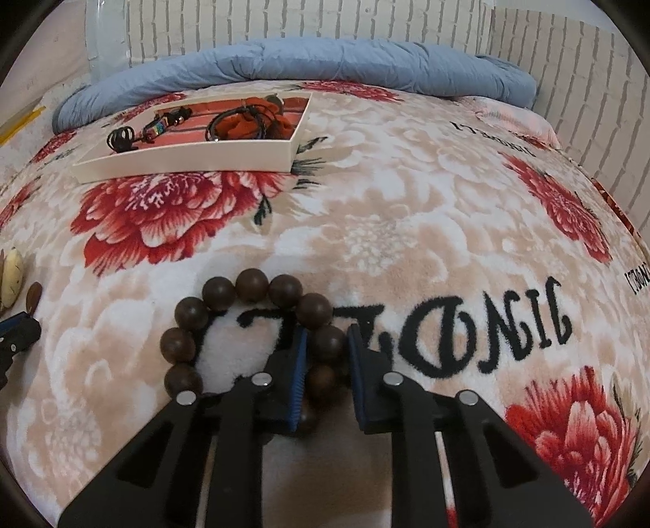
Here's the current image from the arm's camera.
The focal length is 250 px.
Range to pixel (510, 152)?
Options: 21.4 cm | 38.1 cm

38.1 cm

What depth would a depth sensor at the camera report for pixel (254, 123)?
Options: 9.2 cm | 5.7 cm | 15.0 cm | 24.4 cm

24.4 cm

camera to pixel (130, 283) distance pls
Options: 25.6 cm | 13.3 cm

13.3 cm

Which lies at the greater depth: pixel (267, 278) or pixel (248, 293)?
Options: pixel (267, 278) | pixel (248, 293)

pixel (267, 278)

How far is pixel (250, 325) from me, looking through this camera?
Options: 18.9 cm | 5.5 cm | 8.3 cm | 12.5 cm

12.5 cm

